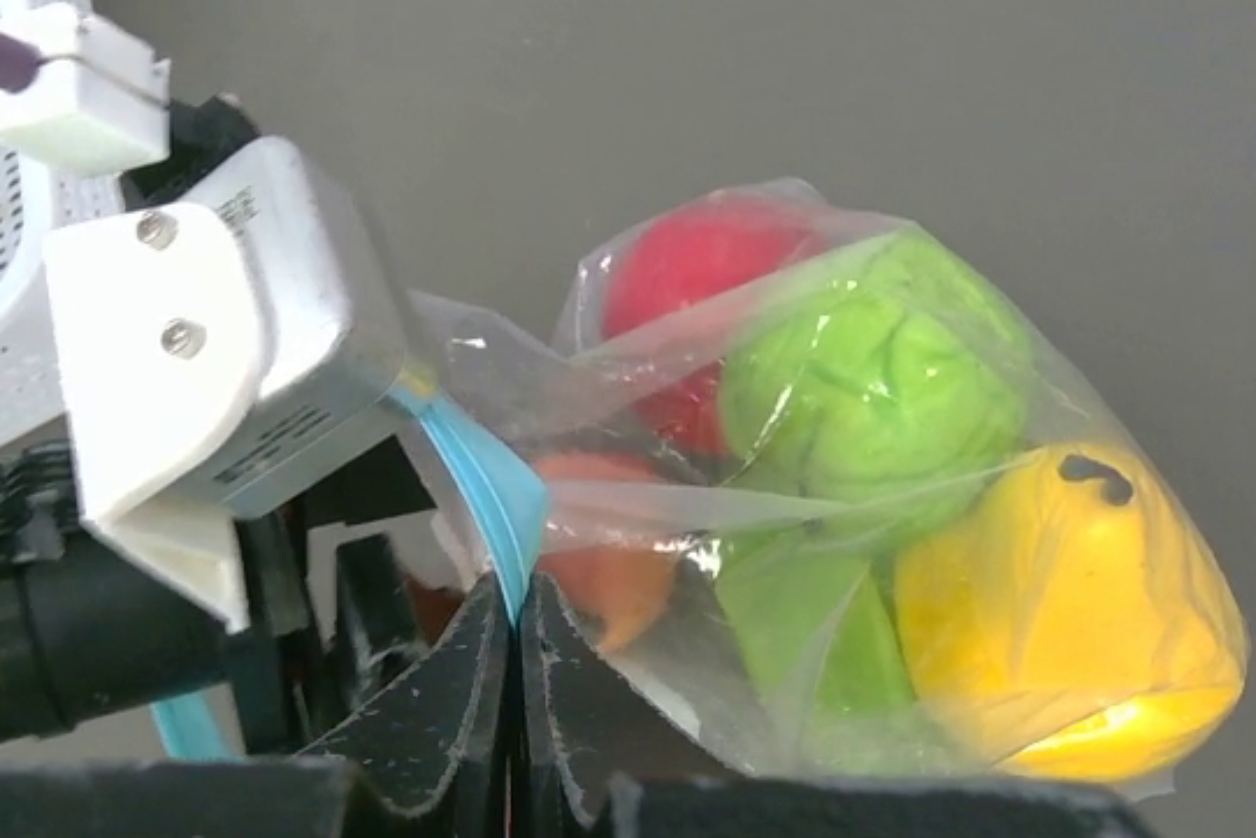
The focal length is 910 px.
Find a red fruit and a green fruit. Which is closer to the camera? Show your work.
Red fruit: at (723, 240), depth ≈ 24.3 cm
Green fruit: at (874, 395), depth ≈ 20.2 cm
Depths: 20.2 < 24.3
Answer: green fruit
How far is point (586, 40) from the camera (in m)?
0.381
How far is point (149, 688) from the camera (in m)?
0.184
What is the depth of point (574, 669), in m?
0.101
